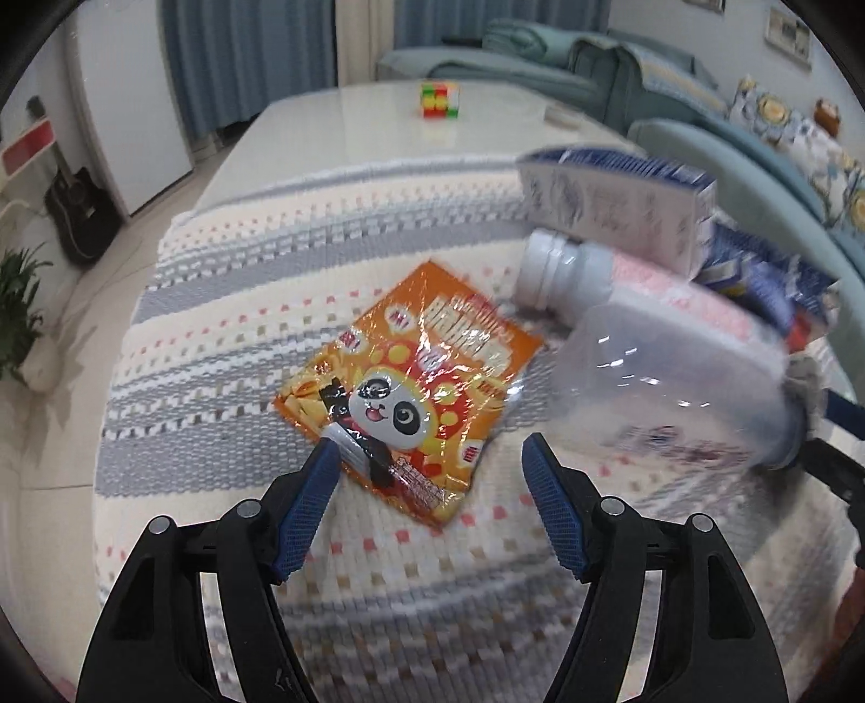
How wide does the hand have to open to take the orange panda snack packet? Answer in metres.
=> Just about 0.076m.
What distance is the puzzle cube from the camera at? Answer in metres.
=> I'd say 0.383m.
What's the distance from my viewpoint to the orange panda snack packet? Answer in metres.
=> Maybe 0.132m.
